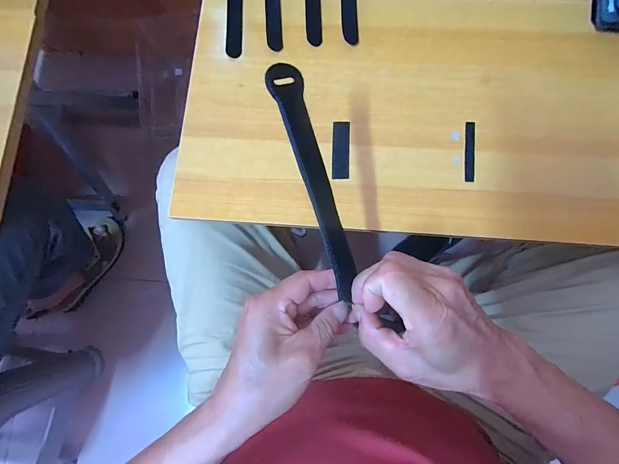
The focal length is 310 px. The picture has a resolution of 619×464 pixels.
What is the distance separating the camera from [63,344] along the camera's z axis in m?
0.805

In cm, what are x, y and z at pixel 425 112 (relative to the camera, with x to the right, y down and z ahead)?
(13.3, -13.7, 34.7)

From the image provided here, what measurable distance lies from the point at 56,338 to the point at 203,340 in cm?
67.2

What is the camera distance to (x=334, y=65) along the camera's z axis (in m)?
0.365

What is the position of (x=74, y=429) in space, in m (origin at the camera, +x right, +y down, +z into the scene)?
(-0.577, 0.485, 0.783)

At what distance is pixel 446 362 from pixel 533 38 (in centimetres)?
38.7

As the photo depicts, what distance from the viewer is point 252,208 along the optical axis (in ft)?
1.139

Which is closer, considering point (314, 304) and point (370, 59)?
point (314, 304)

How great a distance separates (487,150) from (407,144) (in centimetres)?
8.9

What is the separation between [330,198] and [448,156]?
176mm

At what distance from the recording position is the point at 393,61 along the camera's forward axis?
0.355 metres

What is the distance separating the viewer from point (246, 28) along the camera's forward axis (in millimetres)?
381

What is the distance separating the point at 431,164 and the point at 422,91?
88 millimetres

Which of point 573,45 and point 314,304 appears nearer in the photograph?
point 314,304

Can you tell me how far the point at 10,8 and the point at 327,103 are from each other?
61.4 centimetres

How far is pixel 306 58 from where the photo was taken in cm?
36.9

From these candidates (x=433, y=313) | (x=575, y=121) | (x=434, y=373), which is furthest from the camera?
(x=575, y=121)

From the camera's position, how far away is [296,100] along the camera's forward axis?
23.0 centimetres

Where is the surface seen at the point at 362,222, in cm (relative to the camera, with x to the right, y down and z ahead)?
(5.8, -1.1, 33.4)

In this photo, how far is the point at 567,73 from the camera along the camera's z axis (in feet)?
1.124

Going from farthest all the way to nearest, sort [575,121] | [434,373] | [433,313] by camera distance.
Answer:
[575,121], [434,373], [433,313]

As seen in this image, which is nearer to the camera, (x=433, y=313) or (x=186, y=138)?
(x=433, y=313)

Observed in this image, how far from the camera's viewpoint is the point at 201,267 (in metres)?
0.363
